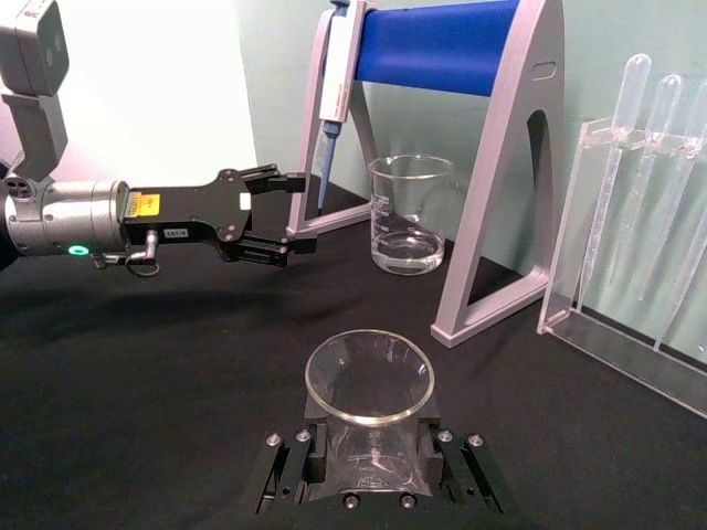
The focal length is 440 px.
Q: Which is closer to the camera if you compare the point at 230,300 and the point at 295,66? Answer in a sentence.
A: For the point at 230,300 versus the point at 295,66, closer to the camera is the point at 230,300.
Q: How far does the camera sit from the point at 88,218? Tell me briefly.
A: The point at 88,218 sits 0.319 meters from the camera.
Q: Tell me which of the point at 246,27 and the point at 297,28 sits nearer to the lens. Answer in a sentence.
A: Between the point at 246,27 and the point at 297,28, the lens is nearest to the point at 297,28.
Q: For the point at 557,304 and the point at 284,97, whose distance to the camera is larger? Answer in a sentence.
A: Between the point at 557,304 and the point at 284,97, the object deeper in the scene is the point at 284,97.
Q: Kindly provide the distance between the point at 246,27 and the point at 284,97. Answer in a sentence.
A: Taking depth into account, the point at 246,27 and the point at 284,97 are 0.180 meters apart.
